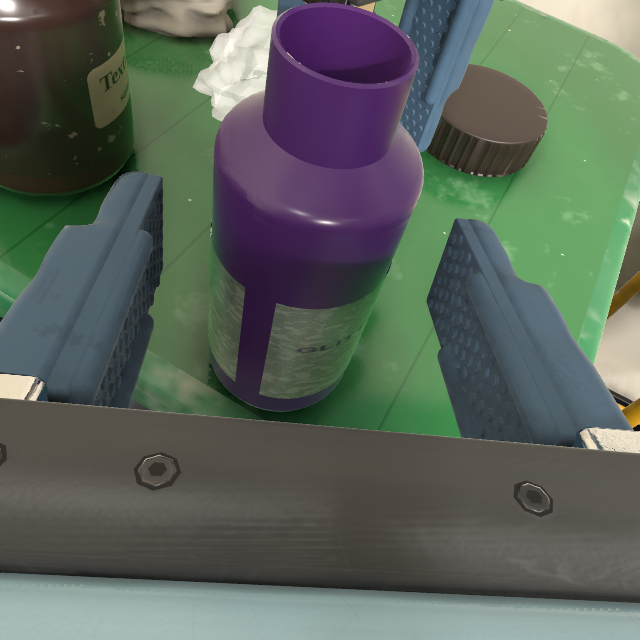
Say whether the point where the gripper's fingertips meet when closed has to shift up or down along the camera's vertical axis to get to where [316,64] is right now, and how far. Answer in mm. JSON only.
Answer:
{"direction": "up", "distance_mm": 37}

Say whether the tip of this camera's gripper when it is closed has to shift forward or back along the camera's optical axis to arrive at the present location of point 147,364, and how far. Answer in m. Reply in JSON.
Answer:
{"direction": "forward", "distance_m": 0.045}

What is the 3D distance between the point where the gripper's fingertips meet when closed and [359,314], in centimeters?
2.4

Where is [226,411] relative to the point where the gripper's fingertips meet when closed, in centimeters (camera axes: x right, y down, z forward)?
(-2.8, 5.2, 4.0)

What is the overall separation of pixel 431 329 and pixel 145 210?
13.7cm

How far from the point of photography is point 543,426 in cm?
9.2

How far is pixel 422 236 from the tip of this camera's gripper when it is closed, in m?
0.118

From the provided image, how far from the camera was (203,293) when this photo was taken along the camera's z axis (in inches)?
8.59

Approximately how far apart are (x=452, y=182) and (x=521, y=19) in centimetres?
20.1

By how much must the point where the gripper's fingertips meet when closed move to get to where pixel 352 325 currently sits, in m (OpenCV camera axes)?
(0.013, 0.022, 0.004)

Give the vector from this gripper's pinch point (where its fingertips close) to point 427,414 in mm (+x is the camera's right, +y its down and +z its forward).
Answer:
(43, 55, 53)

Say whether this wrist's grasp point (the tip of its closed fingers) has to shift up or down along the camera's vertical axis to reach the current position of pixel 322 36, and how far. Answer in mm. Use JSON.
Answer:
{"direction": "up", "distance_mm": 41}

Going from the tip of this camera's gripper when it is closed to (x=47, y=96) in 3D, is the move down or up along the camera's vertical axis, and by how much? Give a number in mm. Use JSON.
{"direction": "up", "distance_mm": 56}

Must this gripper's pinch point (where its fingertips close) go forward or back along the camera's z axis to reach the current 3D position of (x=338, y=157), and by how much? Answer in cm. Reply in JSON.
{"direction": "back", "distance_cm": 3.7}

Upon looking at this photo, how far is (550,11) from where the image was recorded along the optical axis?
511 millimetres

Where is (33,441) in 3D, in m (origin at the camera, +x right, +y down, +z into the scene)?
(-0.031, 0.013, 0.061)

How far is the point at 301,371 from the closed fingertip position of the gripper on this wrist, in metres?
0.039

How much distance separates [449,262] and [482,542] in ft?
0.318

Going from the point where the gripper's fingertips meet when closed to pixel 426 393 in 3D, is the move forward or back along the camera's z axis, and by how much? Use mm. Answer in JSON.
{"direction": "forward", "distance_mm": 58}

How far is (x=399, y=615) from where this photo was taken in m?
0.052
